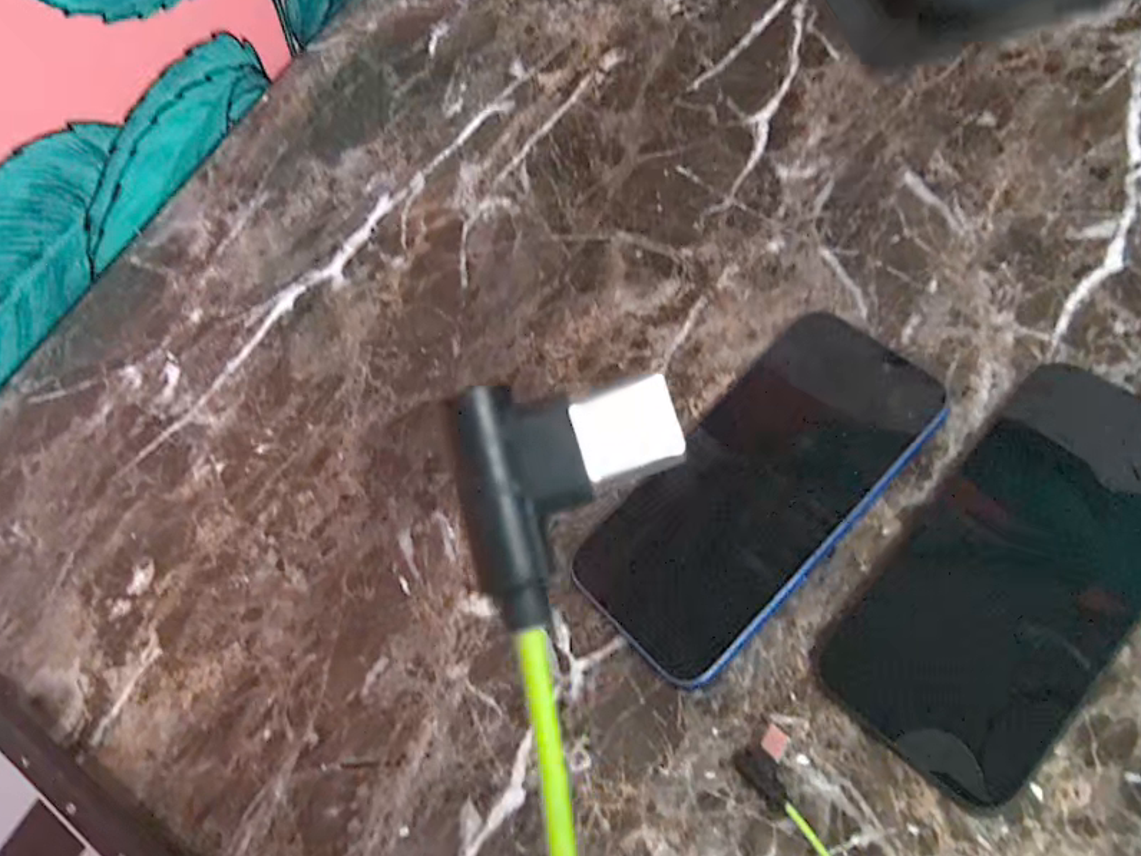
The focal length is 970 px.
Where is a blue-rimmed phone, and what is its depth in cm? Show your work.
Location: (724, 531)
Edge pixels: (624, 634), (893, 350)
Size in pixels = √((893 − 624)² + (634 − 350)²) = 391 px
Actual size ≈ 14.6 cm
Distance = focal length × actual size / size in pixels = 970 × 14.6 / 391 = 36.2 cm
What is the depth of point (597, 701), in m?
0.345
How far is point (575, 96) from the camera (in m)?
0.535
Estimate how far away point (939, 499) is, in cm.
34.3
